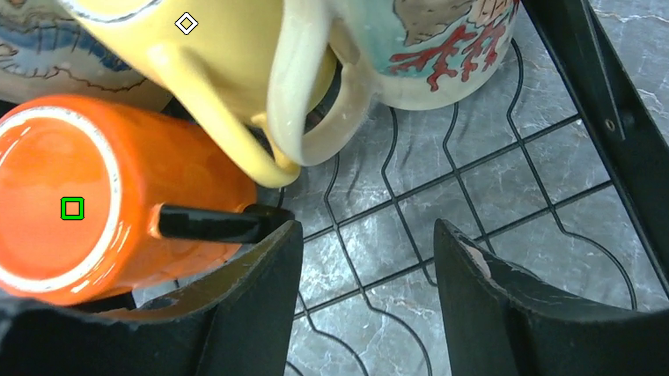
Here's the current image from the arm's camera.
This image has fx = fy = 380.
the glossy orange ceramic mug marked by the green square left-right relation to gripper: Left.
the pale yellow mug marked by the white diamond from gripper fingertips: 9.4 cm.
